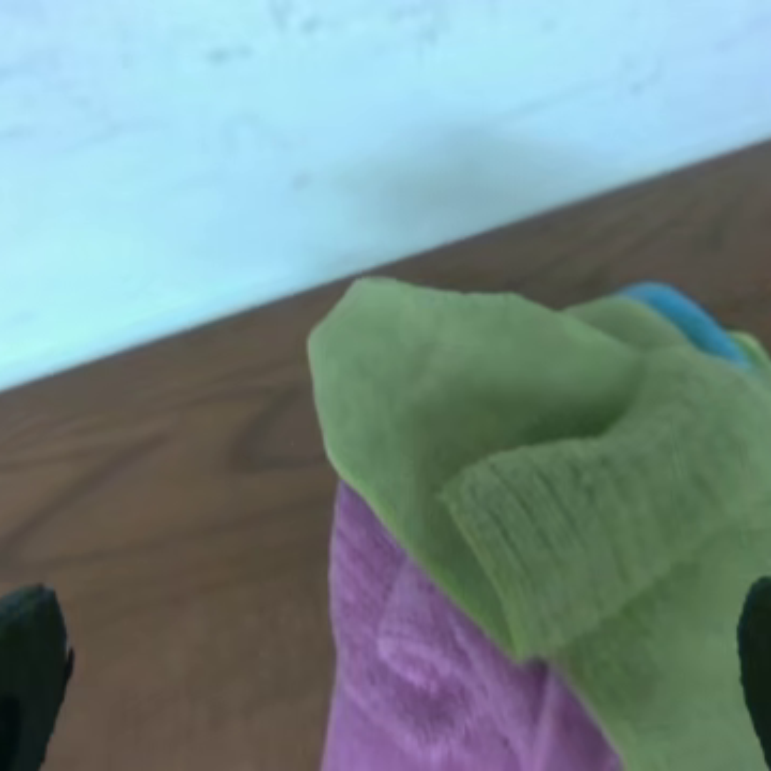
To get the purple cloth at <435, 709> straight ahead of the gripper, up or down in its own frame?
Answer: Down
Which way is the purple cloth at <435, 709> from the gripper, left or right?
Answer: Right
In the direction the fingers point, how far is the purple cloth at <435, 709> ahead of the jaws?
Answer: 101 mm
